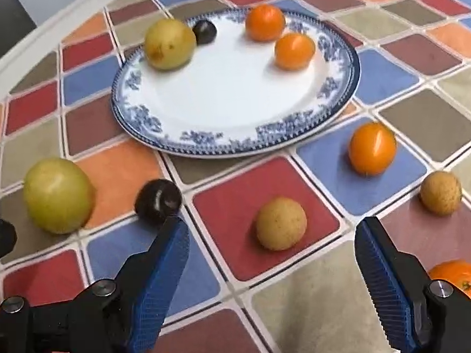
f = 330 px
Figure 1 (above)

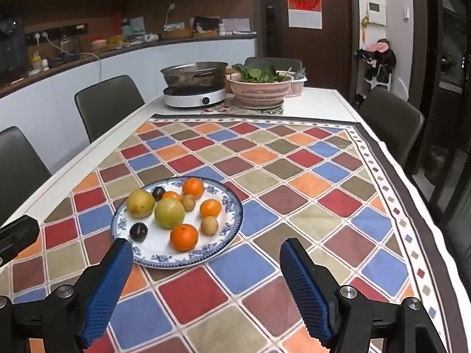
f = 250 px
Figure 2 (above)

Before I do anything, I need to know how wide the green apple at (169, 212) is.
~4.8 centimeters
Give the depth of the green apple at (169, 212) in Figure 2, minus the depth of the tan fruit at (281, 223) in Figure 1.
20.9 centimeters
